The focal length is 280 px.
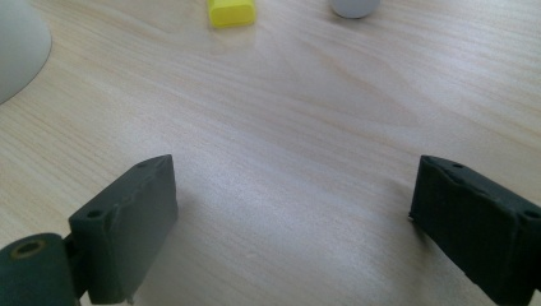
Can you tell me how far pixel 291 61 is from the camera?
0.14 meters

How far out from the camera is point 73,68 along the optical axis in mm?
134

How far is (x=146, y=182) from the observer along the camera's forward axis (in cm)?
6.8

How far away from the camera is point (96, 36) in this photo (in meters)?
0.14

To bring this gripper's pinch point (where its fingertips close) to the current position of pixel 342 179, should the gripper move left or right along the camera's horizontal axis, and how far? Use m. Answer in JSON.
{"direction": "right", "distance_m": 0.019}

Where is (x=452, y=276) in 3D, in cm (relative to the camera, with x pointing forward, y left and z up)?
(9.0, -6.0, -4.0)

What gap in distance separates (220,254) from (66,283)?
0.164ft

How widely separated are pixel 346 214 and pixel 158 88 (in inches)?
3.89

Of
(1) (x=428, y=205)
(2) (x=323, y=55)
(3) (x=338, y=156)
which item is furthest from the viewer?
(2) (x=323, y=55)

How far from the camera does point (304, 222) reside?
99mm

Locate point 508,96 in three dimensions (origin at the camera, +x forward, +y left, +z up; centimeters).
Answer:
(12.5, -10.8, 2.6)

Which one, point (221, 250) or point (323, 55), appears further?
point (323, 55)

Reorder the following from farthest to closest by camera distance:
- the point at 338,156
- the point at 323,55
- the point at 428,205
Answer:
the point at 323,55, the point at 338,156, the point at 428,205

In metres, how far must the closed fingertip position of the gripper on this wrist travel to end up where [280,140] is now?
0.01

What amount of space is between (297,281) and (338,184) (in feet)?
0.12

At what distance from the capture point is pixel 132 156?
4.40 inches

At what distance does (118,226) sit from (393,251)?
0.276 feet

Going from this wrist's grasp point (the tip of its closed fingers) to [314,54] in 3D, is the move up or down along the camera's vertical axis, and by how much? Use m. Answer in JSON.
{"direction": "up", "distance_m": 0.055}

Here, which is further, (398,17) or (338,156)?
(398,17)

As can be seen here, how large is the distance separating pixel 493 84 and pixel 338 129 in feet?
0.26

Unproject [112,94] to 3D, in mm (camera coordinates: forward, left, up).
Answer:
(126, 72, 26)

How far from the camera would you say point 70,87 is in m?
0.13

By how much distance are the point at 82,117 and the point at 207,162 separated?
62mm

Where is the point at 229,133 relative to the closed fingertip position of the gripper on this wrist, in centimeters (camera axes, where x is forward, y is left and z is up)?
(0.4, 2.6, 1.5)

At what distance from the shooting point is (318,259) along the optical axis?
93mm

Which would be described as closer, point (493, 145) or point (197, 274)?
point (197, 274)

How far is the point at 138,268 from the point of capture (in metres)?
0.07
